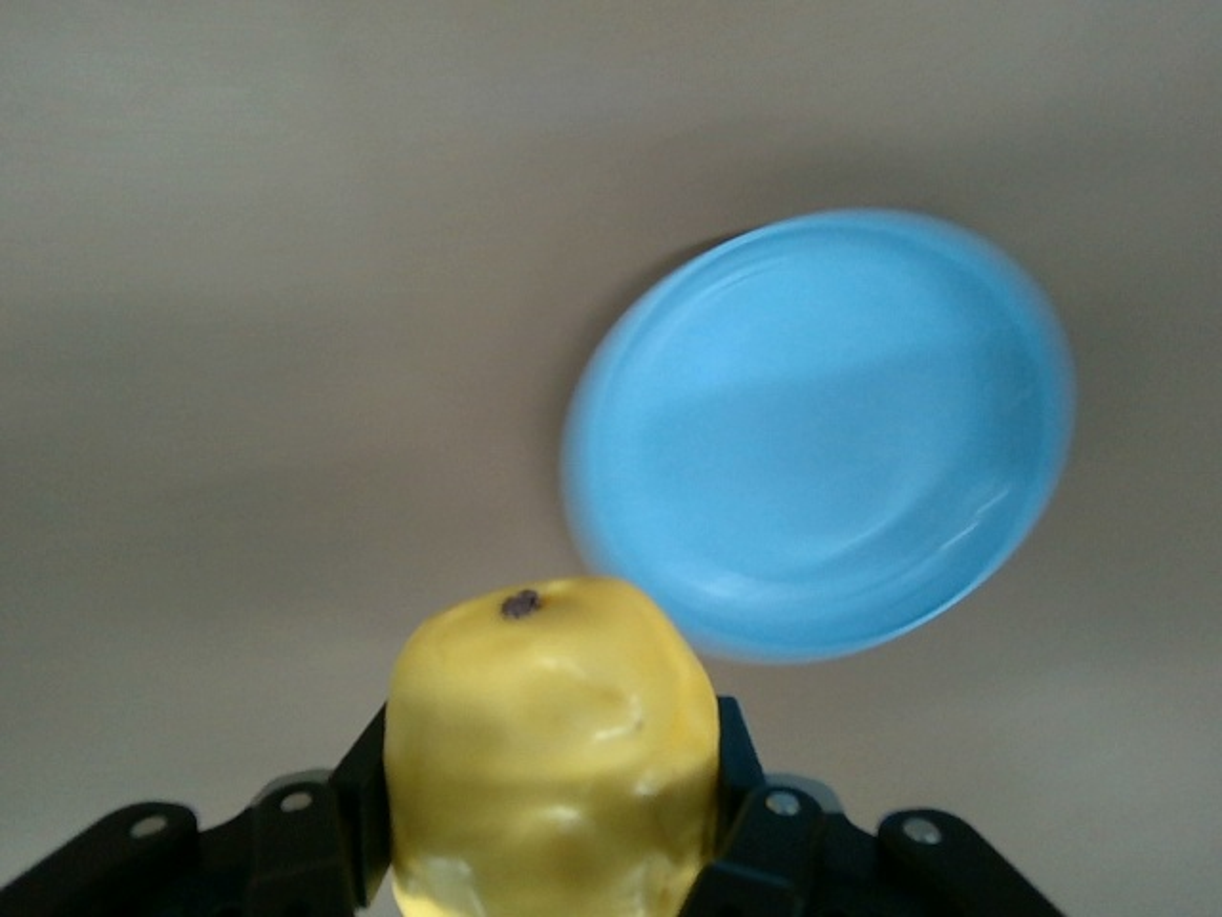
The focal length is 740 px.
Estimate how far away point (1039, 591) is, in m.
0.36
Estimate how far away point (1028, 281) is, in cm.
30.0
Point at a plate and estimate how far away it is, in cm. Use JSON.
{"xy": [816, 434], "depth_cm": 32.3}
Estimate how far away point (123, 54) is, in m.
0.26
